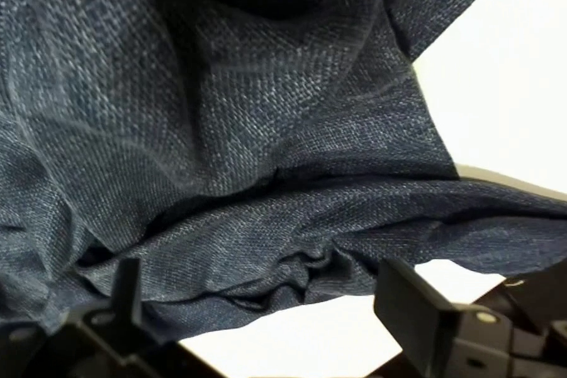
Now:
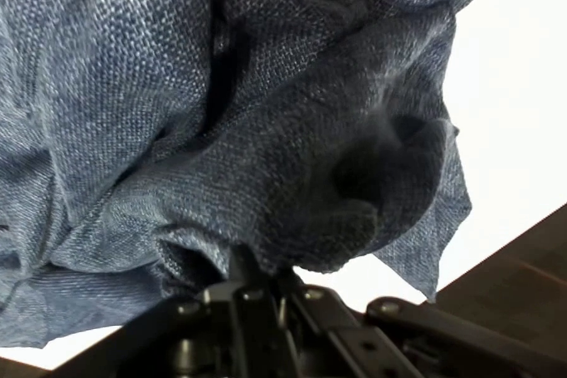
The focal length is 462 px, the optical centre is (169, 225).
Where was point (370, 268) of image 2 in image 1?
hidden
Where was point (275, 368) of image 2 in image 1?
on the gripper
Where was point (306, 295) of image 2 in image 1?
on the gripper
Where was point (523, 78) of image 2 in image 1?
out of view
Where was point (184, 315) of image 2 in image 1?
on the gripper
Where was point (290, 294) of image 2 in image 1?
on the gripper
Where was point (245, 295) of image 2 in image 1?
on the gripper
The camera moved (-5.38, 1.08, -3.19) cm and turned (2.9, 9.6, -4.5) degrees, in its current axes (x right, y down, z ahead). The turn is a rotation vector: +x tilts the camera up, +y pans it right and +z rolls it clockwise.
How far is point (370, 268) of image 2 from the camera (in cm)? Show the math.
In image 1: hidden, so can't triangulate
Depth ~ 53.8 cm
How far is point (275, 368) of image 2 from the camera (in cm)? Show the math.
In image 1: it moves with the camera, so can't triangulate
Depth ~ 9.1 cm
